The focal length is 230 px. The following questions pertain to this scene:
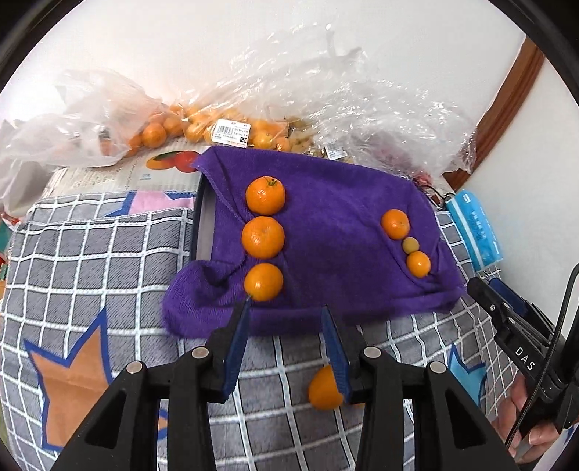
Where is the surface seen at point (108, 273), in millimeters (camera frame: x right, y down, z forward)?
(-176, 33, 167)

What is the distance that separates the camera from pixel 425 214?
31.2 cm

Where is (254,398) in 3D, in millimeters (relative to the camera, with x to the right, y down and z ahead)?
(-28, 130, 147)

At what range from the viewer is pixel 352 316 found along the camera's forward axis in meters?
0.184

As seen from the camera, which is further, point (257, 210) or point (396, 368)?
point (257, 210)

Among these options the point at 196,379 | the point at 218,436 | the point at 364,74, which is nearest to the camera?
the point at 196,379

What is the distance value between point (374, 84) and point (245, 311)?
1.129 ft

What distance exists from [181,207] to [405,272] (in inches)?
10.98

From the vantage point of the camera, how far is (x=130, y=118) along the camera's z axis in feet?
0.687

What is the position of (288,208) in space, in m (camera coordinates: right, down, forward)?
(-0.001, -0.032, 0.269)

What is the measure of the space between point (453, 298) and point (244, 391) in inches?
10.44

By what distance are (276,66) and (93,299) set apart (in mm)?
363

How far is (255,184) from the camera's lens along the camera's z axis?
0.760ft

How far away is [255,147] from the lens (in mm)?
303

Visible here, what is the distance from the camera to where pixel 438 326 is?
0.768 feet

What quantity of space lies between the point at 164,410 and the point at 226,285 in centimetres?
12.5

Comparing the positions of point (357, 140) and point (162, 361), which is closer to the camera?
point (162, 361)

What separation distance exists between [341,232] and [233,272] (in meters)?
0.138

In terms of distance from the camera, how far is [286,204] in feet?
0.892

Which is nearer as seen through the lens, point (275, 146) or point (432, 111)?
point (432, 111)

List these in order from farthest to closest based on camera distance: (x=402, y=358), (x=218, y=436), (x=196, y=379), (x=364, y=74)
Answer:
(x=364, y=74)
(x=402, y=358)
(x=218, y=436)
(x=196, y=379)

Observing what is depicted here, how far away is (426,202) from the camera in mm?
326

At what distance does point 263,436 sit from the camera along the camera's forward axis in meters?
0.127
